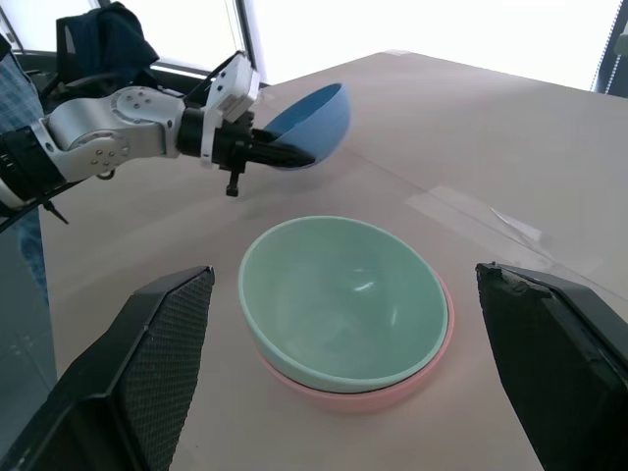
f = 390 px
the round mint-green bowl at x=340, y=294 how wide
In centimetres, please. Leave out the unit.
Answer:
12.7
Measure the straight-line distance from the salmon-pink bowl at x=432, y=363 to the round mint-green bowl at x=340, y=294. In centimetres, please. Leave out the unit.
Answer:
8.8
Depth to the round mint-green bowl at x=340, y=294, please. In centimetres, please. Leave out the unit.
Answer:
29.0
